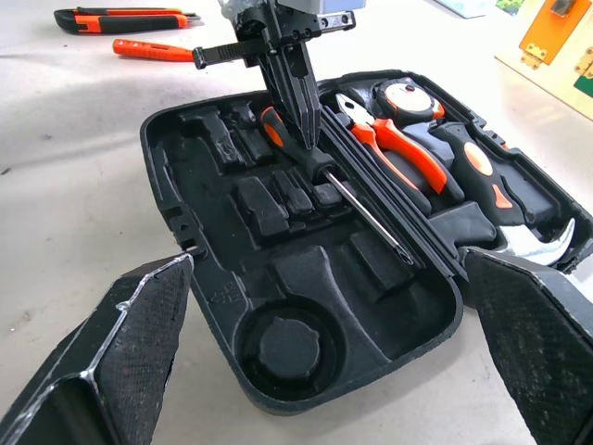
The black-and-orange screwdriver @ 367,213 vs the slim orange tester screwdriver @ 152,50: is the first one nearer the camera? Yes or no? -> yes
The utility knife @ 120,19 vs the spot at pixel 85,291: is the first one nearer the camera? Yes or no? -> no
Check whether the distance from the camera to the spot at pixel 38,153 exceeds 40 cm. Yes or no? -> no
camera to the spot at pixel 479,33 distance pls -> Roughly 50.2 cm from the viewpoint.
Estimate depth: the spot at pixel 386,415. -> Somewhere near 18.7 cm.
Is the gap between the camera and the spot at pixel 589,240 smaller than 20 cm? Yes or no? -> no
